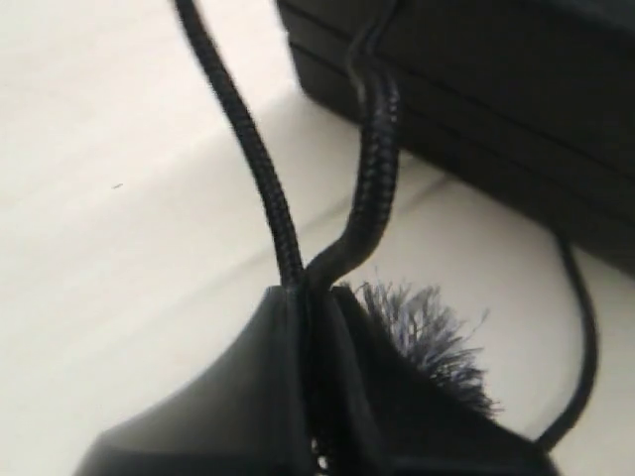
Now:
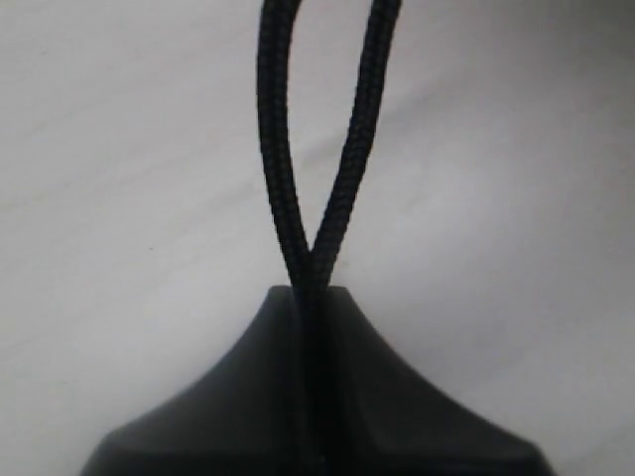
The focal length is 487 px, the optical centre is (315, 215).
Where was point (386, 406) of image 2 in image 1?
on the gripper
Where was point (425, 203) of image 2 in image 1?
hidden
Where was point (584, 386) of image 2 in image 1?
hidden
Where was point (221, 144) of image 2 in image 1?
[110, 311]
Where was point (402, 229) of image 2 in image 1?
hidden
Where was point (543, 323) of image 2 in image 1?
hidden
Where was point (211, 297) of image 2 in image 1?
[98, 432]
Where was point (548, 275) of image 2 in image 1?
hidden
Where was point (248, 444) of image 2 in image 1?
on the gripper
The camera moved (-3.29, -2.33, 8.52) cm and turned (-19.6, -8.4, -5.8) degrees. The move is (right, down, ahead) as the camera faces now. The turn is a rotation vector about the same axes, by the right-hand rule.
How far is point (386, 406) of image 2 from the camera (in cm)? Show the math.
In image 1: it moves with the camera, so can't triangulate
Depth by eye: about 6.6 cm
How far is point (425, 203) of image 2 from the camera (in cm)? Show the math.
In image 1: hidden, so can't triangulate
Depth by eye: about 18.3 cm
